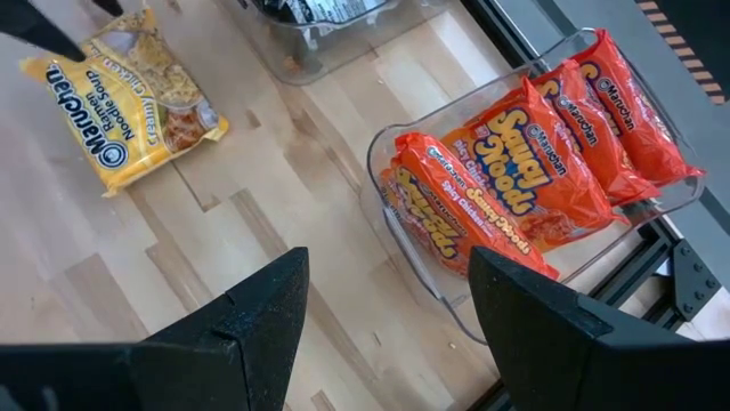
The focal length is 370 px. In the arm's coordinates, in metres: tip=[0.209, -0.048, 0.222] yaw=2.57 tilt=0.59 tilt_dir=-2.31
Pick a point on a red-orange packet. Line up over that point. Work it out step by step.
Red-orange packet: pixel (457, 220)
Going straight down, the gripper lands at: (343, 282)
Gap right in the picture ~ 0.071 m
Gap up in the picture ~ 0.040 m
Picture right, in the arm's axes = (cos(yaw), sin(yaw)) = (cos(2.57), sin(2.57)) = (-0.841, 0.541)
Picture up, in the arm's axes = (-sin(yaw), cos(yaw)) = (-0.541, -0.841)
Move = gap right * picture right + gap up * picture up = 0.071 * (-0.841, 0.541) + 0.040 * (-0.541, -0.841) = (-0.081, 0.005) m
New position = tip + move = (0.209, -0.048) + (-0.081, 0.005) = (0.128, -0.043) m
Distance to move = sqrt((-0.081)**2 + 0.005**2) = 0.081 m
Lined up before the move (within 0.02 m)? 0.081 >= 0.02, so no
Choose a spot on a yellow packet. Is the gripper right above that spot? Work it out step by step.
Yellow packet: pixel (130, 98)
Going straight down, the gripper lands at: (343, 282)
Gap right in the picture ~ -0.180 m
Gap up in the picture ~ 0.147 m
Picture right, in the arm's axes = (cos(yaw), sin(yaw)) = (cos(2.57), sin(2.57)) = (-0.841, 0.541)
Picture up, in the arm's axes = (-sin(yaw), cos(yaw)) = (-0.541, -0.841)
Move = gap right * picture right + gap up * picture up = -0.180 * (-0.841, 0.541) + 0.147 * (-0.541, -0.841) = (0.072, -0.221) m
New position = tip + move = (0.209, -0.048) + (0.072, -0.221) = (0.281, -0.269) m
Distance to move = sqrt(0.072**2 + (-0.221)**2) = 0.232 m
Lined up (within 0.02 m)? 0.232 >= 0.02, so no
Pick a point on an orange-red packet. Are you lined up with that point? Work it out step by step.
Orange-red packet: pixel (642, 131)
Going straight down, the gripper lands at: (343, 282)
Gap right in the picture ~ 0.232 m
Gap up in the picture ~ 0.116 m
Picture right, in the arm's axes = (cos(yaw), sin(yaw)) = (cos(2.57), sin(2.57)) = (-0.841, 0.541)
Picture up, in the arm's axes = (-sin(yaw), cos(yaw)) = (-0.541, -0.841)
Move = gap right * picture right + gap up * picture up = 0.232 * (-0.841, 0.541) + 0.116 * (-0.541, -0.841) = (-0.258, 0.028) m
New position = tip + move = (0.209, -0.048) + (-0.258, 0.028) = (-0.049, -0.020) m
Distance to move = sqrt((-0.258)**2 + 0.028**2) = 0.260 m
Lined up (within 0.02 m)? 0.260 >= 0.02, so no
